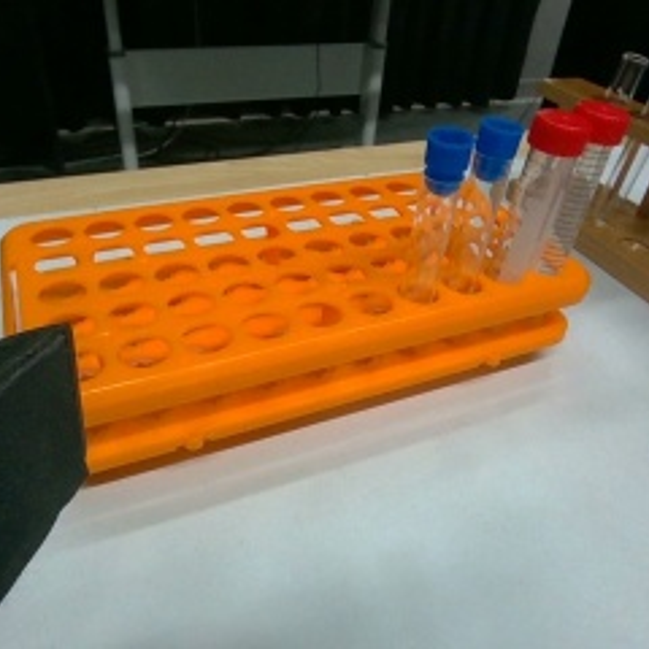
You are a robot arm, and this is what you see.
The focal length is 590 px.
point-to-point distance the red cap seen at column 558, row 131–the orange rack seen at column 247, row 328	13.3 centimetres
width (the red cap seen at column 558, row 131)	1.9 centimetres
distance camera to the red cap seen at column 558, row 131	20.8 centimetres
